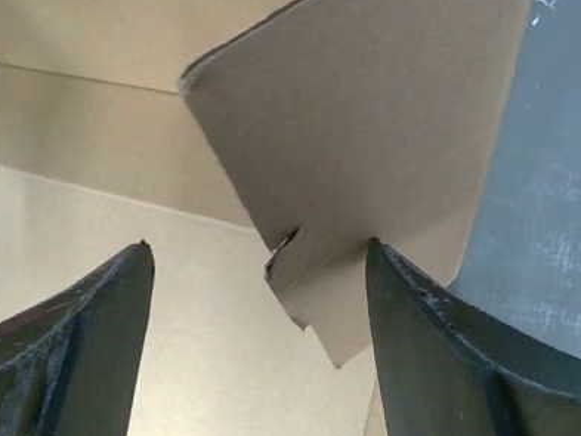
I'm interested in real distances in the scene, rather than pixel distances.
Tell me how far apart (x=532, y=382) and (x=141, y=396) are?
264 millimetres

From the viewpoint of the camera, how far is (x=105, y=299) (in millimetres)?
108

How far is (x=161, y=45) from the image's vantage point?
0.798 ft

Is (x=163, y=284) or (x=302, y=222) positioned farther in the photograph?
(x=163, y=284)

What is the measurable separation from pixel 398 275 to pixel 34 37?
233mm

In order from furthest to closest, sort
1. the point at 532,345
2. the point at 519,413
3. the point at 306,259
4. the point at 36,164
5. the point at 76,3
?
the point at 36,164 → the point at 76,3 → the point at 306,259 → the point at 532,345 → the point at 519,413

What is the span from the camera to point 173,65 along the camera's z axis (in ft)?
0.856

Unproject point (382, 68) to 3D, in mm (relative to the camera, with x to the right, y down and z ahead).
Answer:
(17, -28, 108)

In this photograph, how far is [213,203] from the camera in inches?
11.22

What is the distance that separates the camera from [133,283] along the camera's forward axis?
0.431ft

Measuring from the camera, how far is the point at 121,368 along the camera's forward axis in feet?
0.401

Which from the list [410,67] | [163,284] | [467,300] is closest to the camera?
[410,67]

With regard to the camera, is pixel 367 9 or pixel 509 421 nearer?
pixel 509 421

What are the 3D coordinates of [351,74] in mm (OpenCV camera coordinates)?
(11, -26, 105)

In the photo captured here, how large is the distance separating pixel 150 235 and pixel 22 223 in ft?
0.268

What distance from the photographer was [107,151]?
302mm

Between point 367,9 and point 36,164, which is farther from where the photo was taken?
point 36,164

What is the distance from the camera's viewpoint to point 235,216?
0.925 feet

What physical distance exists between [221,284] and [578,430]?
240 mm

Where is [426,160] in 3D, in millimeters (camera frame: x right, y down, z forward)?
(33, -14, 143)

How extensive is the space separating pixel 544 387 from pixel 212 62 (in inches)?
2.46

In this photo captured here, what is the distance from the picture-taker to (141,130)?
0.295m

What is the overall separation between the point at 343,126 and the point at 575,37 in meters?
0.170
